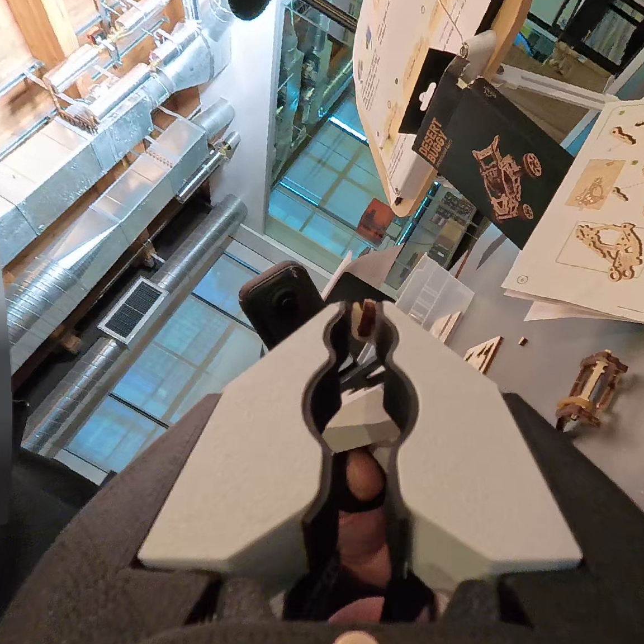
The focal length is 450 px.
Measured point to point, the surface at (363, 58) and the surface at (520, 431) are 654 mm apart.
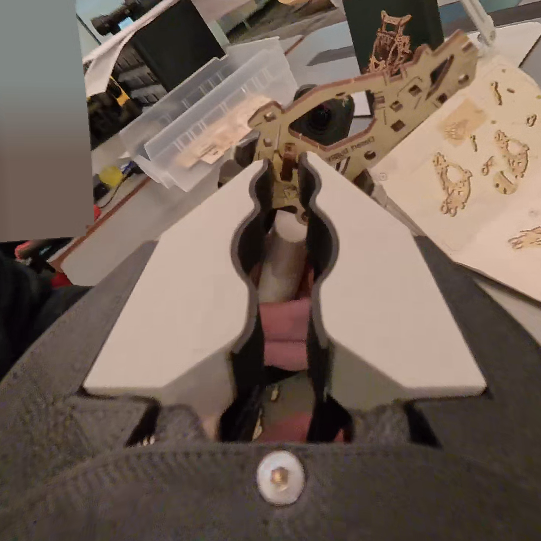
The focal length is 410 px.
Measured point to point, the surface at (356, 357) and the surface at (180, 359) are 29 mm apart.
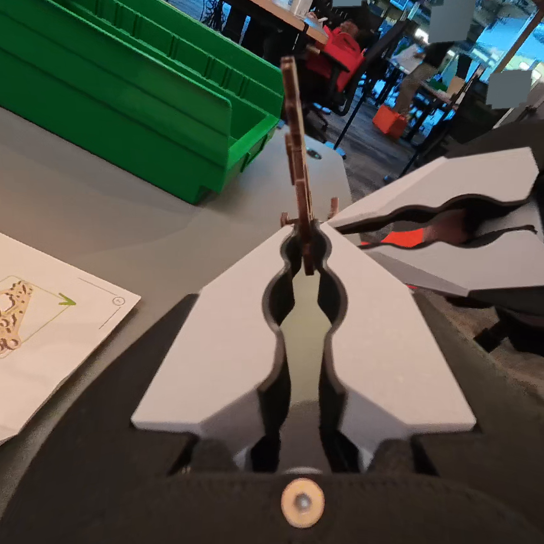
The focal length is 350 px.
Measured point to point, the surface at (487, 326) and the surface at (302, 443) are 2038 mm apart.
